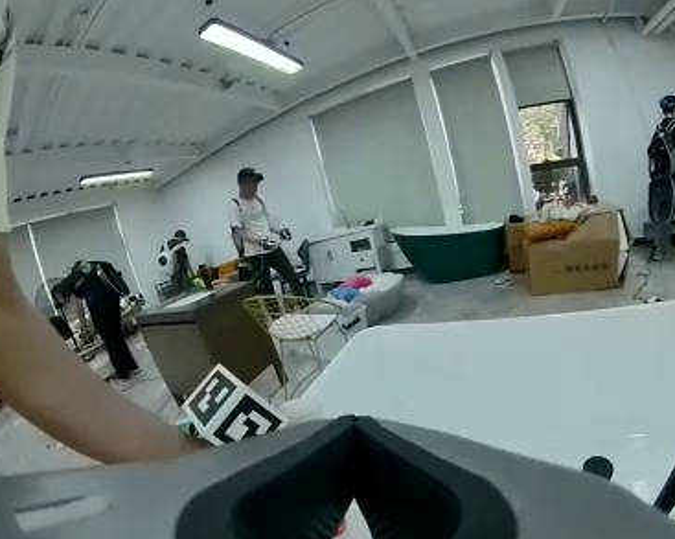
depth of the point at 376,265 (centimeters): 329.3
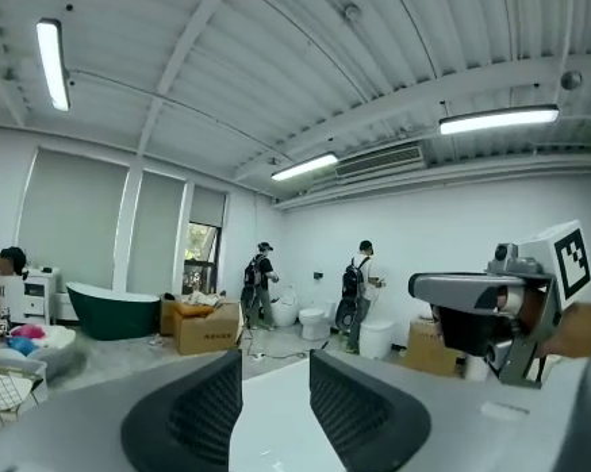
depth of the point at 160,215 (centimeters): 291.0
